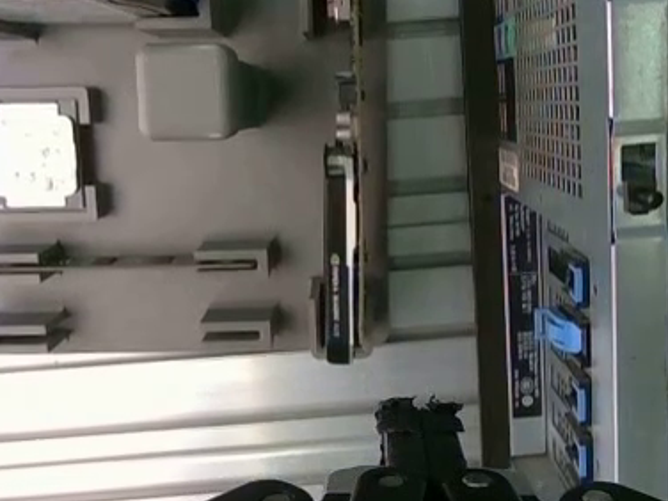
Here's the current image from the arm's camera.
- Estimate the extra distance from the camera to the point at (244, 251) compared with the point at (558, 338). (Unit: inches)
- about 4.1 in
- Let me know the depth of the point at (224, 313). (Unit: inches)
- about 14.3 in
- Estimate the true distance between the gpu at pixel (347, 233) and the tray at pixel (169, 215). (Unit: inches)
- about 4.6 in
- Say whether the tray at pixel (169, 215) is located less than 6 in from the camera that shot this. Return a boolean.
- false
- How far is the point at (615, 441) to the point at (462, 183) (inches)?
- about 7.1 in
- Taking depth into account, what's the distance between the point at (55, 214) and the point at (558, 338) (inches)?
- about 9.7 in
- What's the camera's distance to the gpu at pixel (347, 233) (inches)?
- about 11.2 in
